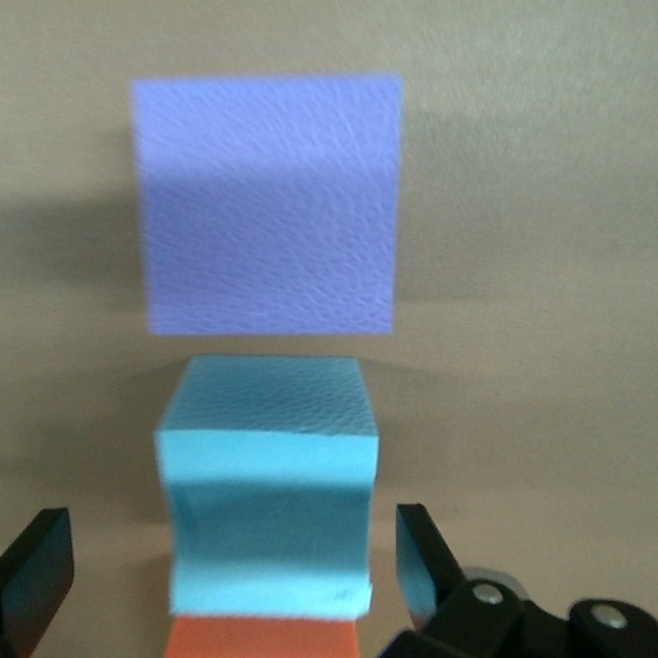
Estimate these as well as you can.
Q1. Given the gripper's current pointing direction, how far ahead of the fingertips is the orange block at (197, 637) in inches? Digits only.
A1. 0.6

Q2. Say whether the orange block at (197, 637) is left of the gripper. Reply YES or NO.
A2. YES

Q3. To point my fingers straight at the blue block at (265, 437), up or down in my image?
A3. up

Q4. in gripper frame, up/down to the orange block at (197, 637) in inches? Digits only. Positive means down.
A4. +2.0

